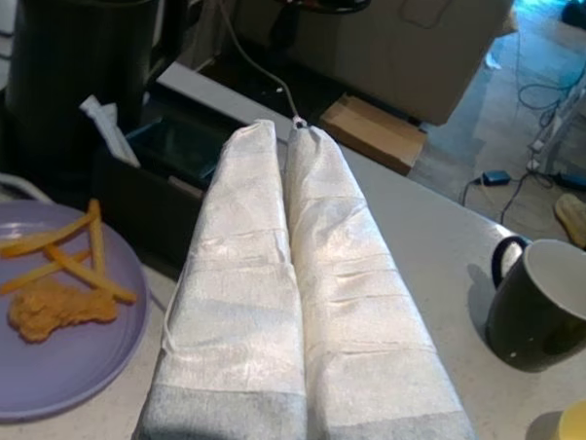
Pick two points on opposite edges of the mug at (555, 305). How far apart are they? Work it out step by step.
Physical size ≈ 10.8 cm
Edge pixels: (549, 365), (563, 242)
Size in pixels = √((563 - 549)² + (365 - 242)²) = 124 px
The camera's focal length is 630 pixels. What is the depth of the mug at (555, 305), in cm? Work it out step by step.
Depth = focal length · physical size / size in pixels = 630 · 10.8 / 124 = 54.9 cm
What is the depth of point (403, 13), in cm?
201.0
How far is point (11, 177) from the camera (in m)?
0.550
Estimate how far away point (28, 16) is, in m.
0.493
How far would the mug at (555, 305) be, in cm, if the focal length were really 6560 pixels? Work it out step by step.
Depth = focal length · physical size / size in pixels = 6560 · 10.8 / 124 = 571.4 cm
